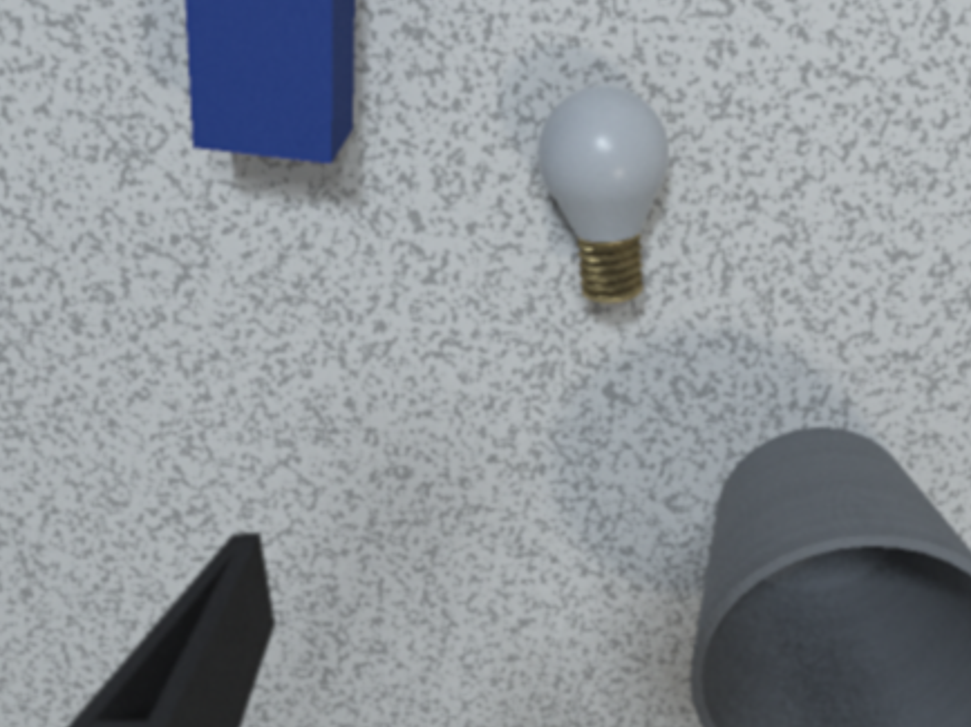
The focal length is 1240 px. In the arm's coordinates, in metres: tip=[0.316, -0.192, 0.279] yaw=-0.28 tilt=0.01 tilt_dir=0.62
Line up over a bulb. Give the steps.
Bulb: pixel (605, 182)
Going straight down, the gripper lands at: (613, 57)
Error right in the picture ≈ -0.002 m
Error up in the picture ≈ -0.021 m
Picture right, in the arm's axes = (cos(yaw), sin(yaw)) = (cos(-0.28), sin(-0.28)) = (0.961, -0.276)
Picture up, in the arm's axes = (-sin(yaw), cos(yaw)) = (0.276, 0.961)
Move = error right × picture right + error up × picture up = -0.002 × (0.961, -0.276) + (-0.021) × (0.276, 0.961) = (-0.008, -0.020) m
Goal = tip + move = (0.316, -0.192) + (-0.008, -0.020) = (0.308, -0.212) m
Length of the move = √((-0.008)² + (-0.020)²) = 0.022 m
Lined up before moving (within 0.02 m)? 0.022 ≥ 0.02, so no
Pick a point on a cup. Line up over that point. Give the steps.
Cup: pixel (840, 625)
Going straight down, the gripper lands at: (613, 57)
Error right in the picture ≈ 0.069 m
Error up in the picture ≈ -0.165 m
Picture right, in the arm's axes = (cos(yaw), sin(yaw)) = (cos(-0.28), sin(-0.28)) = (0.961, -0.276)
Picture up, in the arm's axes = (-sin(yaw), cos(yaw)) = (0.276, 0.961)
Move = error right × picture right + error up × picture up = 0.069 × (0.961, -0.276) + (-0.165) × (0.276, 0.961) = (0.021, -0.178) m
Goal = tip + move = (0.316, -0.192) + (0.021, -0.178) = (0.337, -0.370) m
Length of the move = √(0.021² + (-0.178)²) = 0.179 m
Lined up before moving (within 0.02 m)? 0.179 ≥ 0.02, so no
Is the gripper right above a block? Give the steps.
Block: pixel (269, 27)
Going straight down, the gripper lands at: (613, 57)
Error right in the picture ≈ -0.078 m
Error up in the picture ≈ 0.014 m
Picture right, in the arm's axes = (cos(yaw), sin(yaw)) = (cos(-0.28), sin(-0.28)) = (0.961, -0.276)
Picture up, in the arm's axes = (-sin(yaw), cos(yaw)) = (0.276, 0.961)
Move = error right × picture right + error up × picture up = -0.078 × (0.961, -0.276) + 0.014 × (0.276, 0.961) = (-0.071, 0.035) m
Goal = tip + move = (0.316, -0.192) + (-0.071, 0.035) = (0.245, -0.157) m
Length of the move = √((-0.071)² + 0.035²) = 0.079 m
Lined up (within 0.02 m)? 0.079 ≥ 0.02, so no
